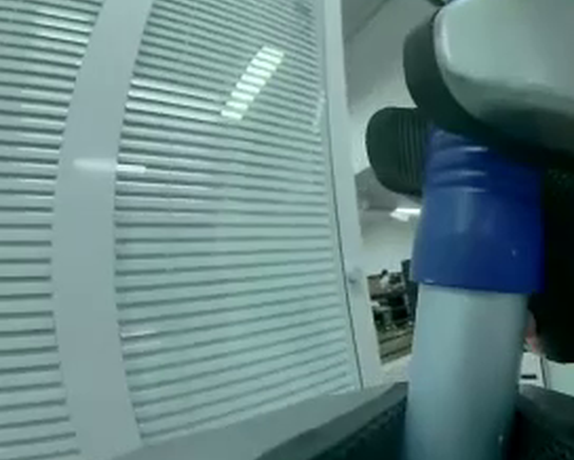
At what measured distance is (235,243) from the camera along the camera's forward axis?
57.9cm

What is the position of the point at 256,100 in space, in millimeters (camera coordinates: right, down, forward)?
(-72, -255, 652)

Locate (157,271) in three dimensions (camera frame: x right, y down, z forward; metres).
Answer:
(-0.197, 0.060, 0.517)

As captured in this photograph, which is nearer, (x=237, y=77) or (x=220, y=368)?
(x=220, y=368)

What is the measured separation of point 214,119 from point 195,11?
0.245 meters

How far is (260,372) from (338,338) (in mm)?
163

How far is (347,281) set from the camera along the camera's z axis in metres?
0.650

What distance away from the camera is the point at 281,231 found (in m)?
0.619

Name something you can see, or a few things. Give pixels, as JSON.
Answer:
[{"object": "blue grip", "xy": [480, 218]}]

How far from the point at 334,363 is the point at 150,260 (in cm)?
36.5

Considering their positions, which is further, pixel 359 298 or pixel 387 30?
pixel 387 30

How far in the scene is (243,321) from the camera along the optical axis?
1.821 ft

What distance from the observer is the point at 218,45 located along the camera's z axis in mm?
635

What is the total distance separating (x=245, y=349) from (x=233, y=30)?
24.29 inches

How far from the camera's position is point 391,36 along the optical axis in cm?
242.9

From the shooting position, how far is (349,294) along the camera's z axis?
0.644 meters

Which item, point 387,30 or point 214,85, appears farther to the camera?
point 387,30

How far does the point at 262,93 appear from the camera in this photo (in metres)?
0.662
